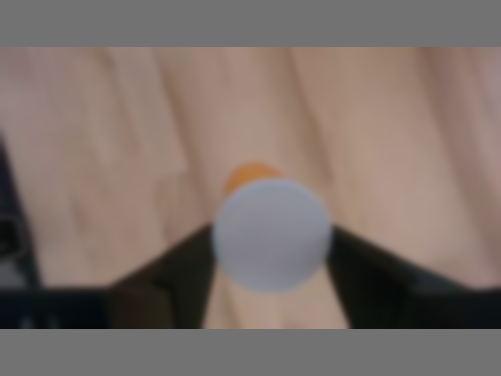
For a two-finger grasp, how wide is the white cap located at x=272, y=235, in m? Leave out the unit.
0.042
